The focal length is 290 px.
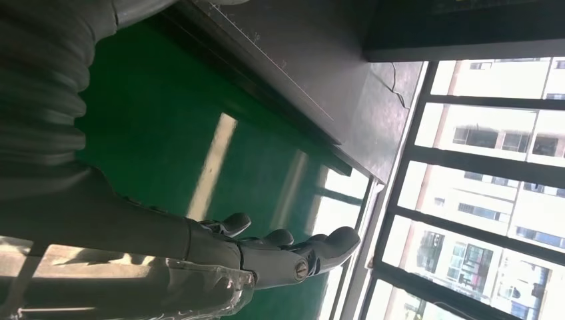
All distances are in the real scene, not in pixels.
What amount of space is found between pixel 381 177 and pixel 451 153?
244.0 cm

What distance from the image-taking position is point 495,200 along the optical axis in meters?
2.466

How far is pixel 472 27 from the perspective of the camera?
363 mm

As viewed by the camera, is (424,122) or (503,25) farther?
(424,122)

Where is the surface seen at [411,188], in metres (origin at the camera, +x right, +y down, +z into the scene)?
(1.296, 0.245, 2.855)

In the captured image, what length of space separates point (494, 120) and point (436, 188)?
2.729 ft

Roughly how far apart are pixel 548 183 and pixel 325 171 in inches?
105.51

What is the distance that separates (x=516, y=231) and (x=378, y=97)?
253.1cm

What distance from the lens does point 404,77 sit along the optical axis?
70.5 centimetres

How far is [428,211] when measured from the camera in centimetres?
271.5

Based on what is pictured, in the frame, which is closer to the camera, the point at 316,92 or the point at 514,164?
the point at 316,92

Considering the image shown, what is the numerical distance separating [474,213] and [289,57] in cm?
282.7

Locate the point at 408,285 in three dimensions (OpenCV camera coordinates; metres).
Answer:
(1.103, 1.058, 2.472)

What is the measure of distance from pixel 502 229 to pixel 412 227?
2.275 ft

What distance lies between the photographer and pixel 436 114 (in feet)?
9.705

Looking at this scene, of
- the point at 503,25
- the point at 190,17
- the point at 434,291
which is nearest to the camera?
the point at 190,17

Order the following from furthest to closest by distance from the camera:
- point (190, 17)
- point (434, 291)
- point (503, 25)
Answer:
point (434, 291)
point (503, 25)
point (190, 17)

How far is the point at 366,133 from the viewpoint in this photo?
0.596m

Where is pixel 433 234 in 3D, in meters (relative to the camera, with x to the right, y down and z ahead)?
(1.401, 0.651, 2.631)

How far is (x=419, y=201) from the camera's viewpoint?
2783 millimetres

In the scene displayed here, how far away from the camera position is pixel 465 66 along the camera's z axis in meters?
2.976

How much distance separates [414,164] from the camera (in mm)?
2909

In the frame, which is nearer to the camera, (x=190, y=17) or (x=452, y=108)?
(x=190, y=17)
